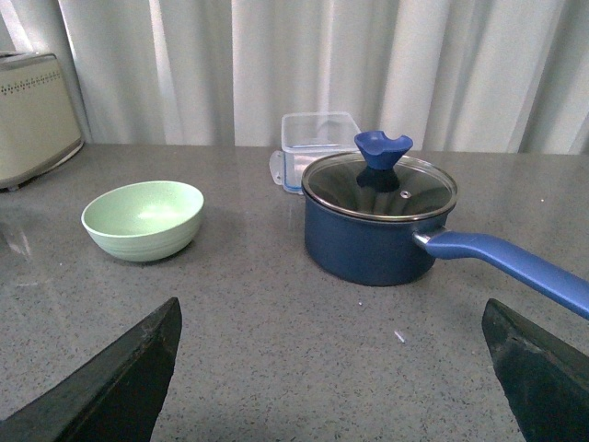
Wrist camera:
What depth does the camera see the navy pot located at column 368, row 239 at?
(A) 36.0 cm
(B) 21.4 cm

(A)

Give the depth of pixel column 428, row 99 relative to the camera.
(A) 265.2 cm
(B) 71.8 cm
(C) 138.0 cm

(B)

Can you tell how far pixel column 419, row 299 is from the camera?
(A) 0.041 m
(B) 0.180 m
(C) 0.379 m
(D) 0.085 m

(C)

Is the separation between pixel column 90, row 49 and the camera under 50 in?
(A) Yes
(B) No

(A)

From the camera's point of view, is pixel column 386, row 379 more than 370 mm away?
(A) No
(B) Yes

(A)

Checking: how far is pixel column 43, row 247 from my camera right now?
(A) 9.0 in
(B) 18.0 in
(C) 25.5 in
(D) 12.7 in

(B)

